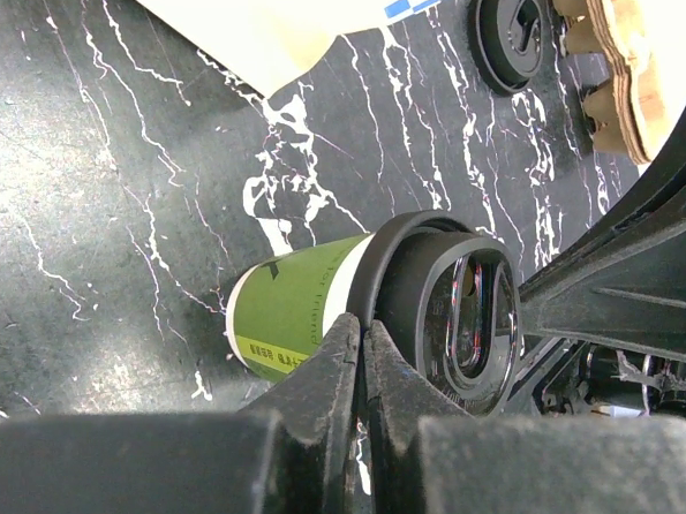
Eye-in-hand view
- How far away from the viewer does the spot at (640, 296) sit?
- 18.3 cm
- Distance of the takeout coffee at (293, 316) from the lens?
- 19.2 cm
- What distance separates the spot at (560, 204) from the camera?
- 47.3 cm
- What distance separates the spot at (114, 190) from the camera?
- 21.7 cm
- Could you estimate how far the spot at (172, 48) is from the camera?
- 23.5 cm
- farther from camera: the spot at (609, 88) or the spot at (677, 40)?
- the spot at (677, 40)
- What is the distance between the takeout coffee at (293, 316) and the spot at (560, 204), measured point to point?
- 37.1 cm
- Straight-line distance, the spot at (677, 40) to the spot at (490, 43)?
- 34.9 cm
